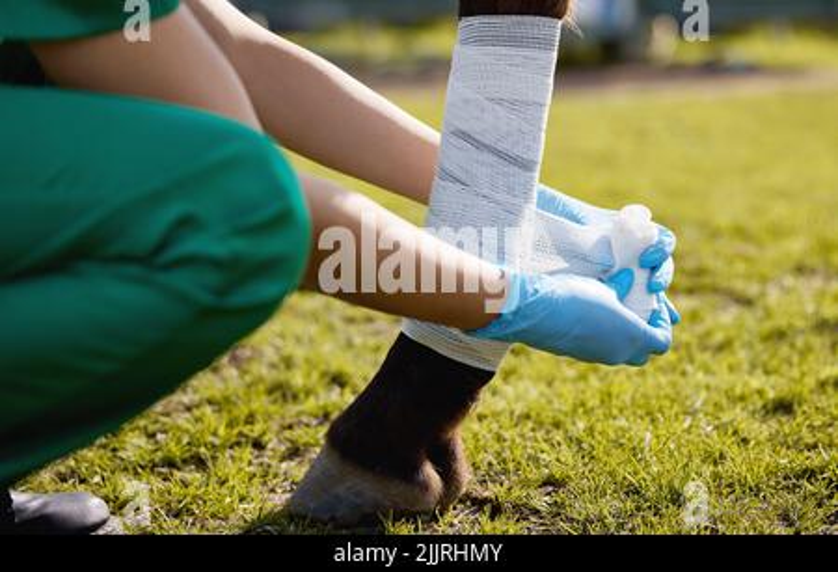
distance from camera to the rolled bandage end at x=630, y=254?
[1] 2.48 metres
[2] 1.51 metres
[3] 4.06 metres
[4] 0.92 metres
[2]
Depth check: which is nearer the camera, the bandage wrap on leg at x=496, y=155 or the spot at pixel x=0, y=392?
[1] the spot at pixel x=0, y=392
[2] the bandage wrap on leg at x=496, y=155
[1]
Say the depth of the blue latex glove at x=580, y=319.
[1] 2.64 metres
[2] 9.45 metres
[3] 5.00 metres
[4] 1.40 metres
[4]
